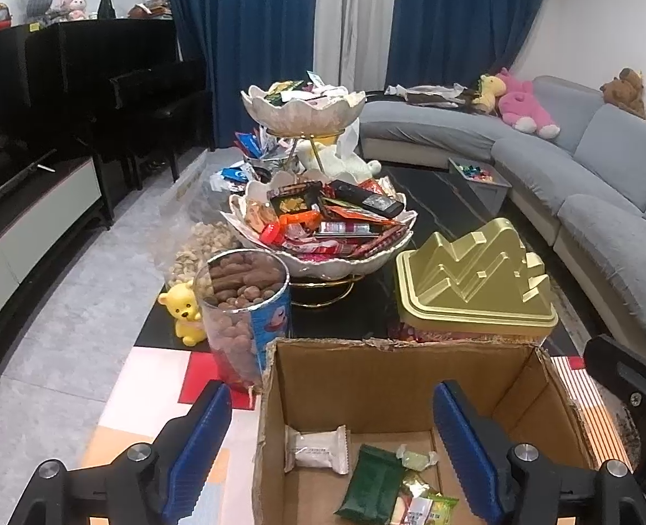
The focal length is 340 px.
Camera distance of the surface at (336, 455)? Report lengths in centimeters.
approx. 28.2 cm
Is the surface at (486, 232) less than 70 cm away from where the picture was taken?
yes
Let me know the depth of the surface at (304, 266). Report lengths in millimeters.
approx. 408 mm
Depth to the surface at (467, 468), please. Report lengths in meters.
approx. 0.078 m
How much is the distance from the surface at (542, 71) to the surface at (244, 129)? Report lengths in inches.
approx. 97.6 in
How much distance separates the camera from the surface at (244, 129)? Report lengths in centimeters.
approx. 238.8 cm
